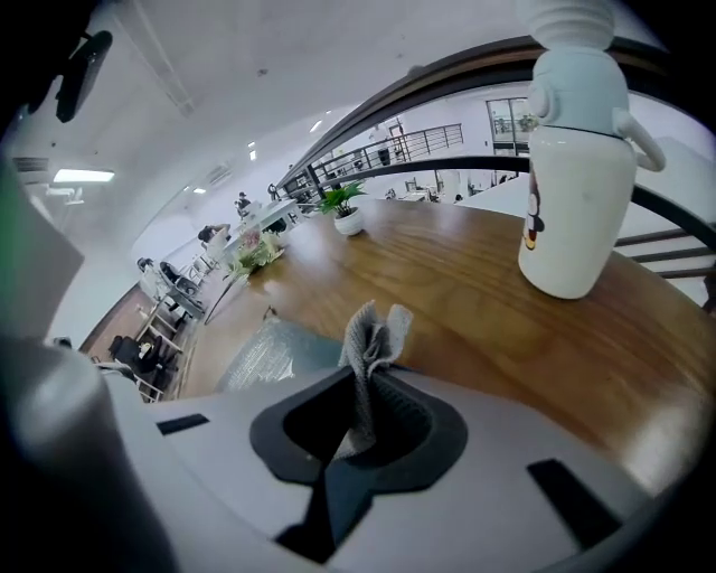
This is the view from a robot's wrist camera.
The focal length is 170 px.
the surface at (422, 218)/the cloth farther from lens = The surface at (422, 218).
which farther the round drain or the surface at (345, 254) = Round drain not visible.
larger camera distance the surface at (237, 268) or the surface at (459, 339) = The surface at (237, 268).
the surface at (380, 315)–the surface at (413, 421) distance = 11 cm.
